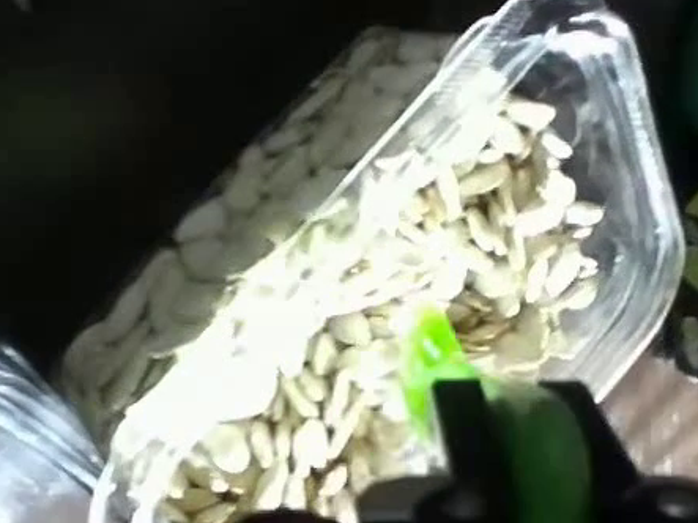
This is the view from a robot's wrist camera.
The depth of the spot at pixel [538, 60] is 29 centimetres.
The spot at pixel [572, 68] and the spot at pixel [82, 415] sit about 15 centimetres from each other.
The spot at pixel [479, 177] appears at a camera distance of 31 centimetres.
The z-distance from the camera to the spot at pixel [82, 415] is 29 centimetres.
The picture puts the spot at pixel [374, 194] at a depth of 28 centimetres.
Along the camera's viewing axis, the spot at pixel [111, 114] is 28 centimetres out.
